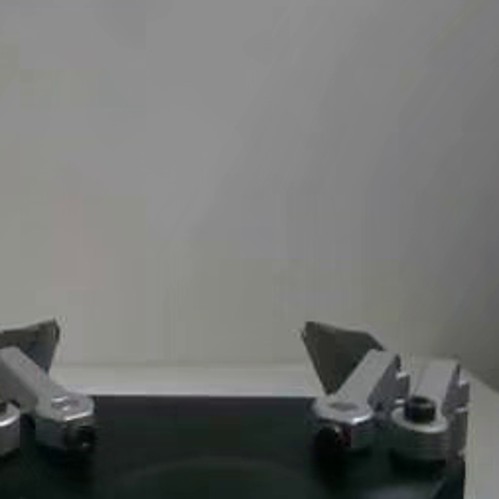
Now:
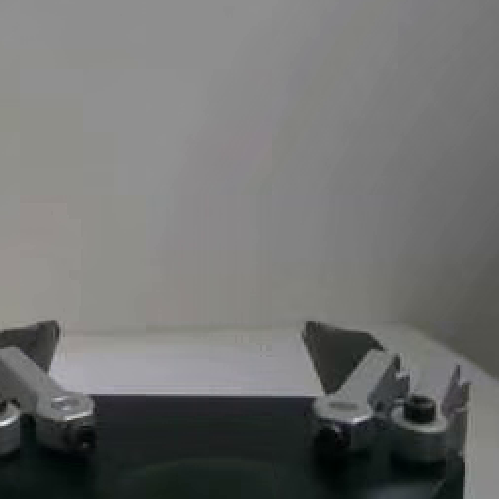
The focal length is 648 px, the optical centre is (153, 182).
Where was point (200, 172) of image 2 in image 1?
[232, 208]
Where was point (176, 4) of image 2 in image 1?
[206, 48]
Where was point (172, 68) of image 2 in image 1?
[203, 108]
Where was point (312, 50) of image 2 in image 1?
[341, 88]
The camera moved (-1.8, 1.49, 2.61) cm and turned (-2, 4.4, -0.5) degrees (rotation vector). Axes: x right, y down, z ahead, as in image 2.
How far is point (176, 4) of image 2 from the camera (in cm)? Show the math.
Match in image 1: (206, 48)
Lens distortion: small
Without the rotation = (206, 48) rotated by (2, -4.4, 0.5) degrees = (158, 25)
Parallax in y = 25 - 4 = 21 px
Pixels from centre = 25 - 182 = -157 px
Depth = (focal length · move down - pixels from centre · move ahead) / parallax = (648 · 1.49 - (-157) · 2.61) / 21 = (965.52 - (-409.77)) / 21 = 1375.29 / 21 = 65.5 cm
